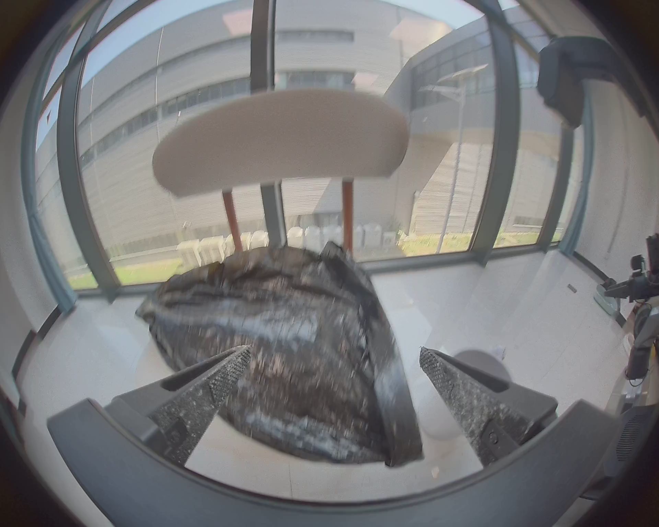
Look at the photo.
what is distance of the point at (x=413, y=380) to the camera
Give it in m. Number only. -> 0.54
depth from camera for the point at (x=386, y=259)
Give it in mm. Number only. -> 1112
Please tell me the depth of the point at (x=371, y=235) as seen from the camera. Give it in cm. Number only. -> 101
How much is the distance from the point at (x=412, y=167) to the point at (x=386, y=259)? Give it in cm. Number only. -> 57
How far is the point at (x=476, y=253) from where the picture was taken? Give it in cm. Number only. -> 114
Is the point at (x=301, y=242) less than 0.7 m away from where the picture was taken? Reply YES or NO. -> NO
